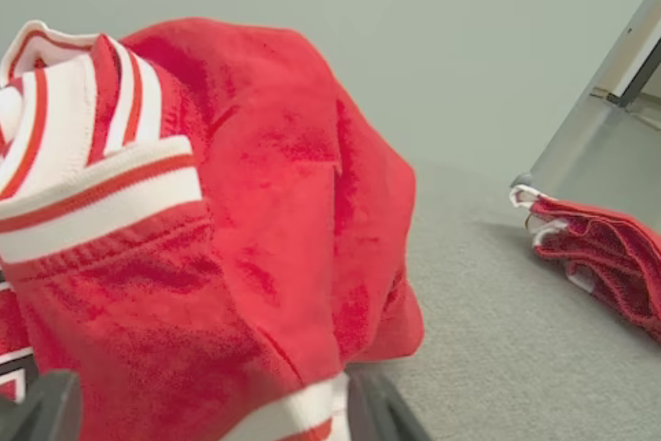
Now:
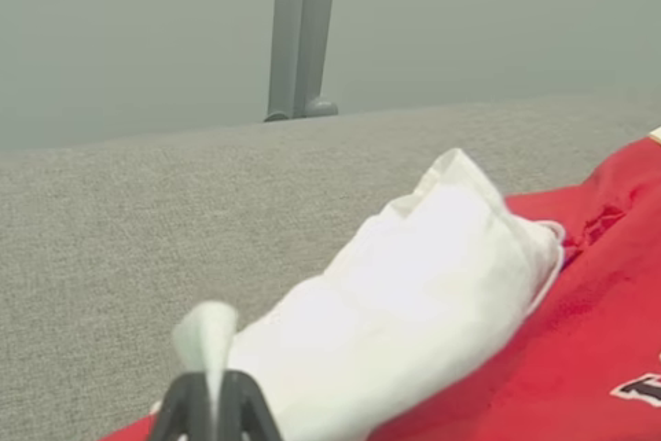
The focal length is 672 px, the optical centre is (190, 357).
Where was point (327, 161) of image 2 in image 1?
out of view
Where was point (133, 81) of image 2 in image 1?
out of view
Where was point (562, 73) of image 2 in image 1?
hidden
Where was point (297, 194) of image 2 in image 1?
out of view
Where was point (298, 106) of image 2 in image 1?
out of view
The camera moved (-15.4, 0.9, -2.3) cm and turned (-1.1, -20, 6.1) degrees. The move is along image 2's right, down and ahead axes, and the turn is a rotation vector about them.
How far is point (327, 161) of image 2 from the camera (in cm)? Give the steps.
Match in image 1: out of view, so can't triangulate
Depth by eye: about 35.5 cm
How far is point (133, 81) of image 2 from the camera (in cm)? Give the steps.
Match in image 1: out of view, so can't triangulate
Depth by eye: about 67.6 cm
